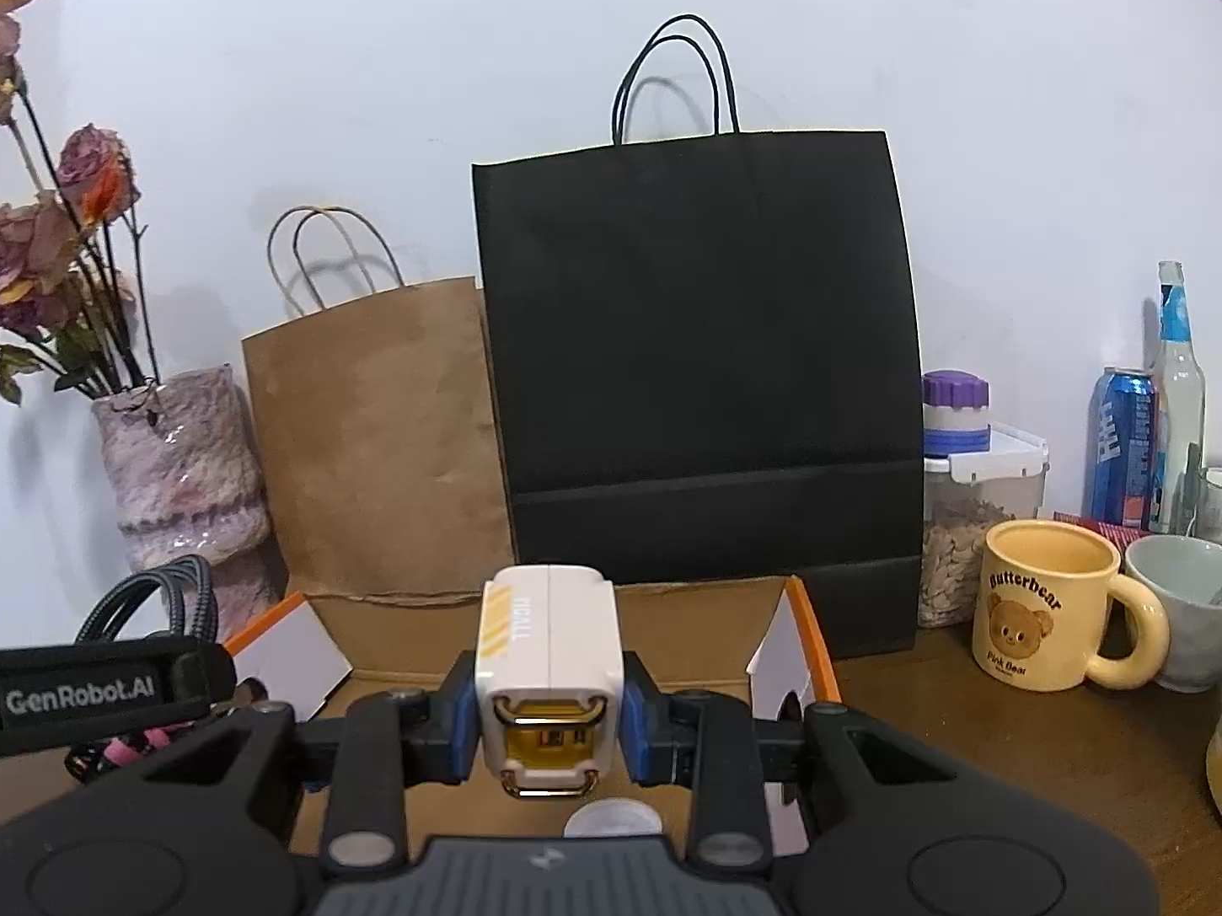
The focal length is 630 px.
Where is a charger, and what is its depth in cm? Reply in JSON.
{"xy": [549, 651], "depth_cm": 12.8}
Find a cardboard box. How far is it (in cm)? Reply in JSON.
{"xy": [413, 633], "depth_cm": 41.4}
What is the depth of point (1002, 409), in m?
0.42
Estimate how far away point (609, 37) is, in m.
0.38
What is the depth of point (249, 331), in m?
0.49
